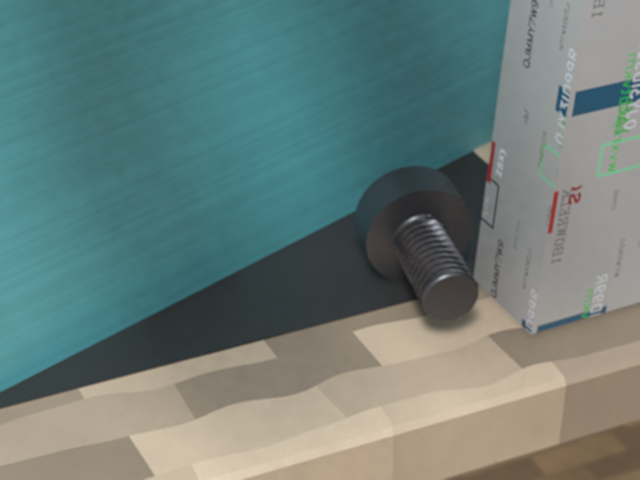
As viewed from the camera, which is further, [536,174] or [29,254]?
[536,174]

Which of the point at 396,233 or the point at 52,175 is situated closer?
the point at 52,175

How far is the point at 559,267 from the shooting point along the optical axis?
56.0 cm

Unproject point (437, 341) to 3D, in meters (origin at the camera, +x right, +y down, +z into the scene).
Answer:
(0.039, 0.034, 0.567)

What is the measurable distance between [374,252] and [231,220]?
5.0cm

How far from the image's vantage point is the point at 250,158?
571 mm

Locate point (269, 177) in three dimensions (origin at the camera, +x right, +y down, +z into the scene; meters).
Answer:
(-0.017, -0.022, 0.583)

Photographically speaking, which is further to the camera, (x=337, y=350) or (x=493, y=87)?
(x=493, y=87)

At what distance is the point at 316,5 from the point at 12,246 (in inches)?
5.25

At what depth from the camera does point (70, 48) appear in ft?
1.601

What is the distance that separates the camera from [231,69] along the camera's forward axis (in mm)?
544

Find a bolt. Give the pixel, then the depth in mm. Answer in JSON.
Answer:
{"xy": [420, 237], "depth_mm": 569}

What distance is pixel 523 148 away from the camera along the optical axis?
21.63 inches

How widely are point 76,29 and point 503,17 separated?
0.215 m

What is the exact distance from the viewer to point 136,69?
0.512 metres

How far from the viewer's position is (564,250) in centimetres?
55.7

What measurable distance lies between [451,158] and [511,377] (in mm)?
136

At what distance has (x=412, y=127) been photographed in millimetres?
634
